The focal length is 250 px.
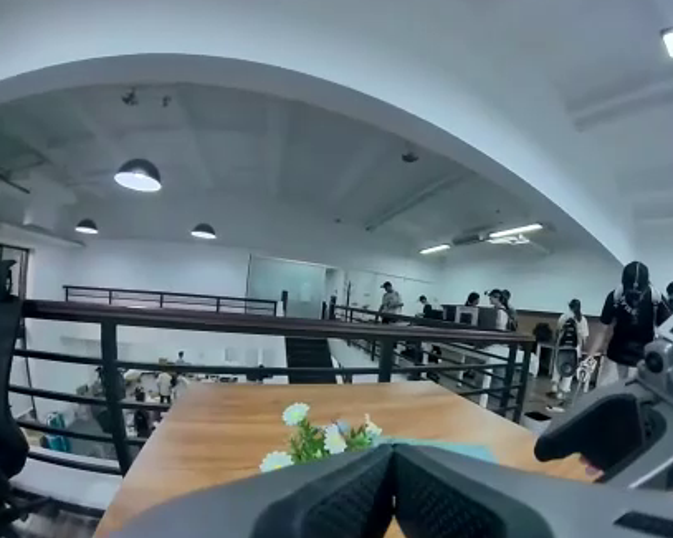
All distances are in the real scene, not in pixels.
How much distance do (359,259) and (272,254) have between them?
6.929 feet

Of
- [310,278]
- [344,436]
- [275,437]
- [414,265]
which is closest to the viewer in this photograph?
[344,436]

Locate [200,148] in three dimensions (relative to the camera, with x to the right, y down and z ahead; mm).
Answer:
(-2439, -2188, 4279)

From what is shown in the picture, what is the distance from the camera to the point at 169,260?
237.74 inches

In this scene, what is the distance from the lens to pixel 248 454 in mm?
419

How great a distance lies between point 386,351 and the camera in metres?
1.17

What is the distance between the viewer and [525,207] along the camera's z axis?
3916mm

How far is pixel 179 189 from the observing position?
5603 millimetres

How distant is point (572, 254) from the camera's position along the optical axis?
3.62m

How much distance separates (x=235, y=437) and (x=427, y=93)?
5.799 feet

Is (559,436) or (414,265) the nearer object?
(559,436)

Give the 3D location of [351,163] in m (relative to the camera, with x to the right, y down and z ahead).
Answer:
(0.217, -1.850, 4.336)

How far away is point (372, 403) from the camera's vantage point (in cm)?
73.6

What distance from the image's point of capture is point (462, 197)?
4.32 m

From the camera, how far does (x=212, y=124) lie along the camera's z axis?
12.119 ft

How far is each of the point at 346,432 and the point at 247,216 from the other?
6.42 meters

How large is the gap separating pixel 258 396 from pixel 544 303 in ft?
17.92

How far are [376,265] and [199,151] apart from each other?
4300 mm

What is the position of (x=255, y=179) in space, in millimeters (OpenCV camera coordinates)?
(-1723, -1898, 5333)

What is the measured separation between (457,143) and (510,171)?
0.45m

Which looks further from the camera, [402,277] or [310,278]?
[310,278]

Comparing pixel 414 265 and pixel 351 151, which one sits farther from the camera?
pixel 414 265

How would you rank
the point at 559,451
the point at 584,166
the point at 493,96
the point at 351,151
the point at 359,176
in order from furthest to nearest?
the point at 359,176
the point at 351,151
the point at 584,166
the point at 493,96
the point at 559,451
